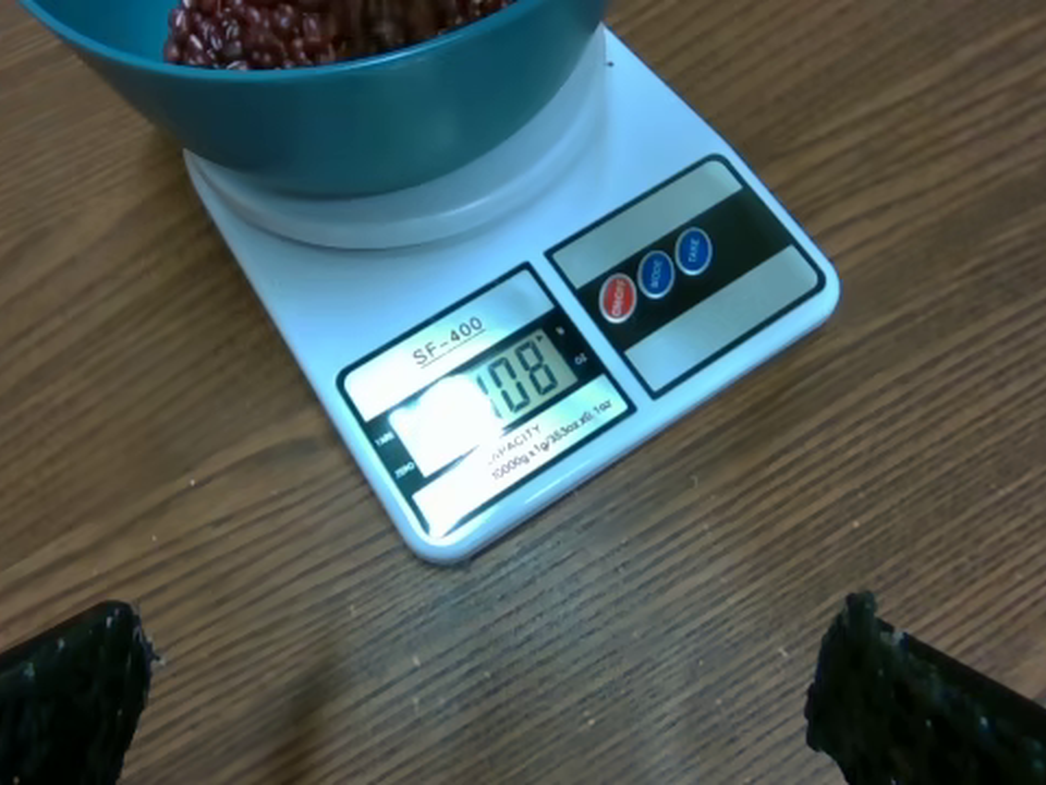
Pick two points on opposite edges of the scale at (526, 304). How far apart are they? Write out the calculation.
Real size ~ 15.1 cm
Edges: (303, 370), (708, 124)
Size in the image = sqrt((708 - 303)**2 + (370 - 124)**2) = 474 px
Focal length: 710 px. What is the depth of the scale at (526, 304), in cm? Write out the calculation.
Depth = focal length * real size / size in the image = 710 * 15.1 / 474 = 22.6 cm
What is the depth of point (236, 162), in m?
0.180
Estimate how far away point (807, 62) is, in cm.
26.9
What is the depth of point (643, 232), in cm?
21.8
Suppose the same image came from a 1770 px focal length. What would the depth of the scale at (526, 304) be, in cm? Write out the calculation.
Depth = focal length * real size / size in the image = 1770 * 15.1 / 474 = 56.4 cm
